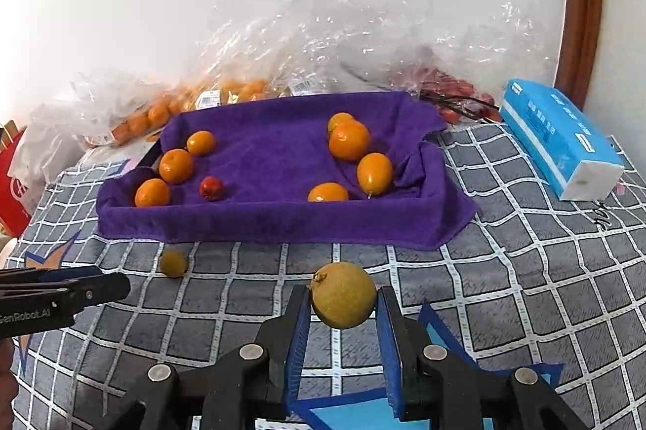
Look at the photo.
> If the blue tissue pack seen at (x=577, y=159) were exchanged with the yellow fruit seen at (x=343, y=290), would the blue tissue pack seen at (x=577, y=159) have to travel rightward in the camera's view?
no
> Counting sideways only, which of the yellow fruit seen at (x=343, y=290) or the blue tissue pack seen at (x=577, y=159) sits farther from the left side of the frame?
the blue tissue pack
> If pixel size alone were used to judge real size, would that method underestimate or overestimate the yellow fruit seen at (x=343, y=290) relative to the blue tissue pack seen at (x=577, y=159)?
overestimate
